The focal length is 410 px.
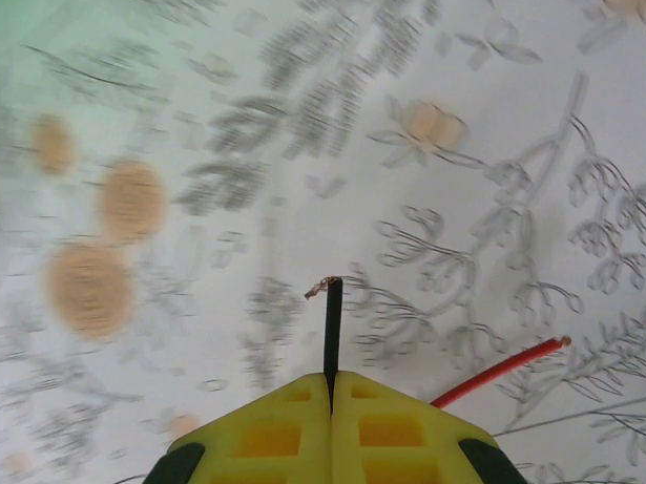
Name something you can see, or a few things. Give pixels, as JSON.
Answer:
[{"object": "red cable", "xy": [502, 369]}, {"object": "black cable", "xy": [332, 324]}]

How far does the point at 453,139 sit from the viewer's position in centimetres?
11.6

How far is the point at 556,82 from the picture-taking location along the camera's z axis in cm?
10.7

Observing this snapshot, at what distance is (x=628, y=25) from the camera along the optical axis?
0.10m

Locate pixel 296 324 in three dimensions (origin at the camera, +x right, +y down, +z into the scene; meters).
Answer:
(-0.009, 0.027, 0.137)

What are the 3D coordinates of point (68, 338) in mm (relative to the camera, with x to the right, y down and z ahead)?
(-102, 39, 164)

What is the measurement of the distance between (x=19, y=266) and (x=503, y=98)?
187 mm

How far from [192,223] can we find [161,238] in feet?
0.05

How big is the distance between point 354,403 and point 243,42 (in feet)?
0.36

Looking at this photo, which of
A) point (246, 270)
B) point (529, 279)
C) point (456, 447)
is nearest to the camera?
point (456, 447)

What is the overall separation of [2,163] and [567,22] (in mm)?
198

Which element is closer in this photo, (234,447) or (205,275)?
(234,447)

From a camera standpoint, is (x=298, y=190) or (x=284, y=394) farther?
(x=298, y=190)

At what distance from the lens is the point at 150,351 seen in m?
0.15

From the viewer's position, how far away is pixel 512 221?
0.12 metres

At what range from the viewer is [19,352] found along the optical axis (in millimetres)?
172

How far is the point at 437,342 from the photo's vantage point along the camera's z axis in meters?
0.12

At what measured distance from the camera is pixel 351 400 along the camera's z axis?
0.08 metres
